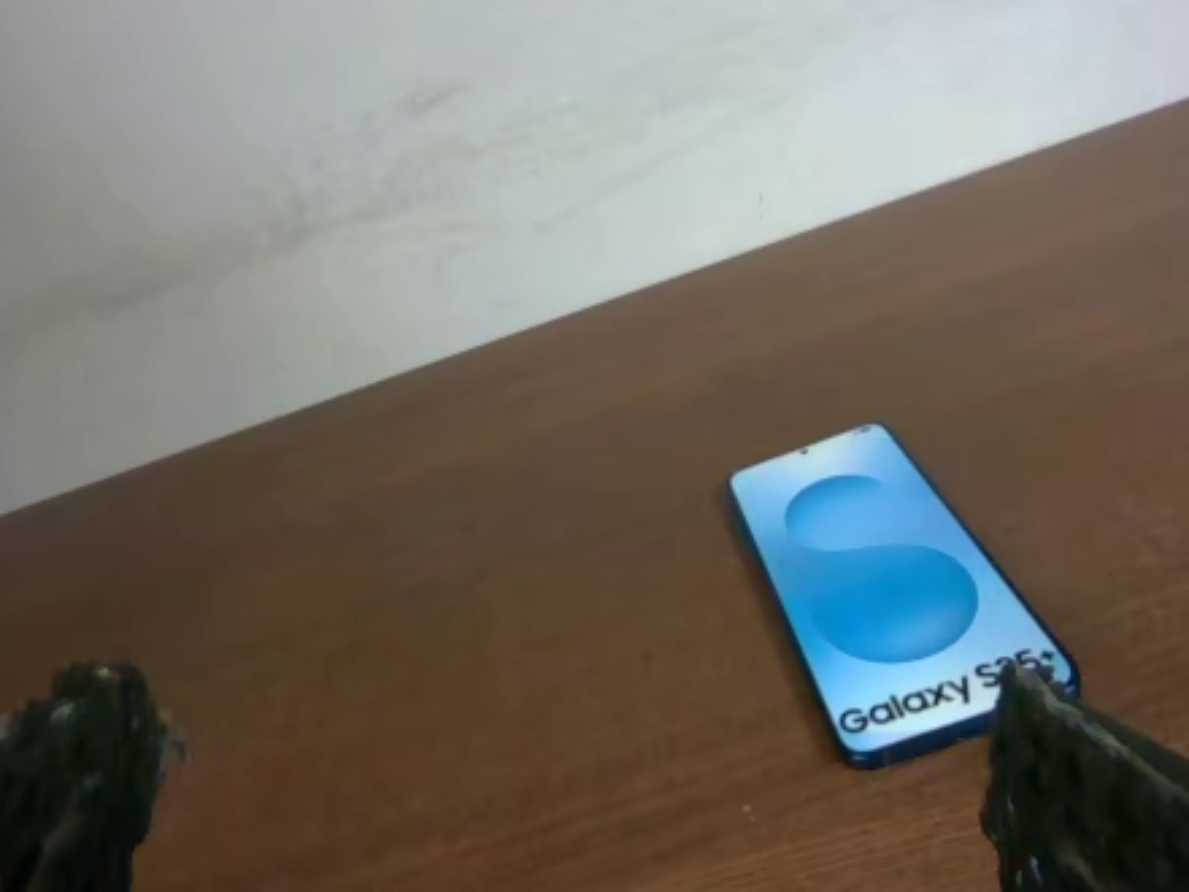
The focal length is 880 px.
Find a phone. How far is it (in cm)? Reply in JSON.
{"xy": [909, 617], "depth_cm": 29.9}
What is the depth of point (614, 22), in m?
0.544
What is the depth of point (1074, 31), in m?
0.566
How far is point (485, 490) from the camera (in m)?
0.472
